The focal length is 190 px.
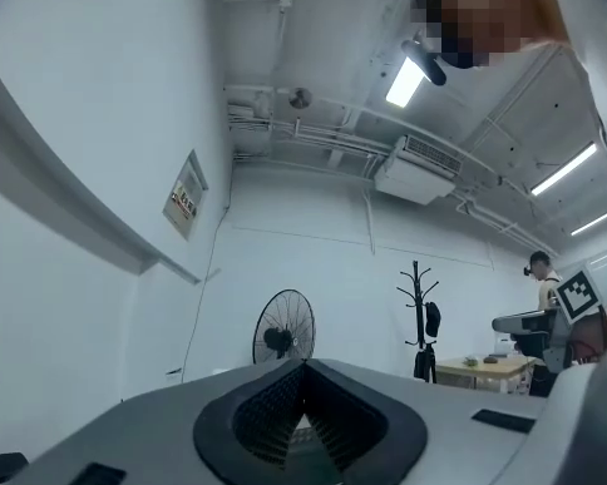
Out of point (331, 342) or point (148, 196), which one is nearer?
point (148, 196)

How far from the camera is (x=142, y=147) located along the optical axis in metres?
0.721

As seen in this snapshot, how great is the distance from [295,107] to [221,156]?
893 millimetres

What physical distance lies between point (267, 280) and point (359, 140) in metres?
1.926

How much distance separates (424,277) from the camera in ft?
6.969

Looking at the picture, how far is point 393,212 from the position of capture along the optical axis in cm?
248.4

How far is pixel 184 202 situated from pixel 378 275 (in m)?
2.029

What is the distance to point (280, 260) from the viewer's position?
6.375 ft

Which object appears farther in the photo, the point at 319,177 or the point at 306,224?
the point at 319,177

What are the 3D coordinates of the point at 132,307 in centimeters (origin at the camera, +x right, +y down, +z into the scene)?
(-102.7, 36.5, 85.9)

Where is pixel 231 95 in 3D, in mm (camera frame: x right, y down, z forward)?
(-722, -1503, 1621)

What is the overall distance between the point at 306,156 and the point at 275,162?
0.428 m

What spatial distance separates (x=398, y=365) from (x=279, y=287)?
153.0 cm

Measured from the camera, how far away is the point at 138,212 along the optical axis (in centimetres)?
77.5

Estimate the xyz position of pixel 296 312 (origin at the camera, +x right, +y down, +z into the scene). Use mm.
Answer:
(-55, 551, 1415)

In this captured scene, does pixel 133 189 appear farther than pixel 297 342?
No

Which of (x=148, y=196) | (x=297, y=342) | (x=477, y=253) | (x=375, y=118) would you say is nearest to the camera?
(x=148, y=196)

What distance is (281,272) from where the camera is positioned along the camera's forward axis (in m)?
1.882

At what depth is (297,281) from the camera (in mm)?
1872

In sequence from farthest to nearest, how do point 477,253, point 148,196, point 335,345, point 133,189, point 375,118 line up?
point 477,253, point 375,118, point 335,345, point 148,196, point 133,189

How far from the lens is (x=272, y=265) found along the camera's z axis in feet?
6.236

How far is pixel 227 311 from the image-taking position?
5.254 feet

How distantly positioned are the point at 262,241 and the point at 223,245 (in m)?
0.412
